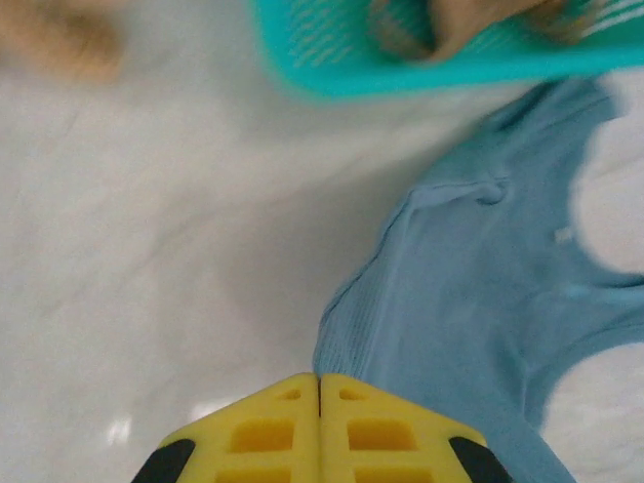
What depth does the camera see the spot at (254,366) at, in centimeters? The depth is 31.6 cm.
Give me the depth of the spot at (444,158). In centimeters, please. Estimated at 34.4 cm.
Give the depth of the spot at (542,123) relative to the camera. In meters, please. Depth: 0.363 m.
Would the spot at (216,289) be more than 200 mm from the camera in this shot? Yes.
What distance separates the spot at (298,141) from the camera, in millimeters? 307 mm.
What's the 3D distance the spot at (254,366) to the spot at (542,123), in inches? About 12.9 in, straight-line.
